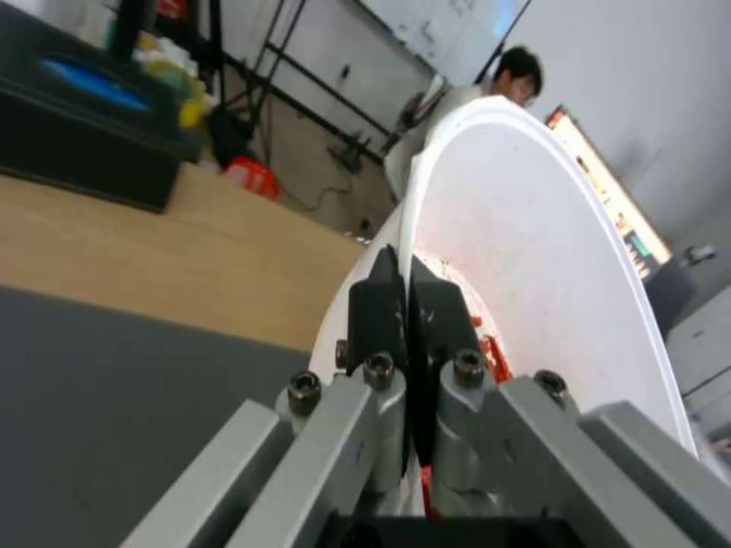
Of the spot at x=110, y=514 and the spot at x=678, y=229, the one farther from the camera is the spot at x=678, y=229.
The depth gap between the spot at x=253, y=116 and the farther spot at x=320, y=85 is 2 ft.
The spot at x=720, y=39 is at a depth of 11 ft.
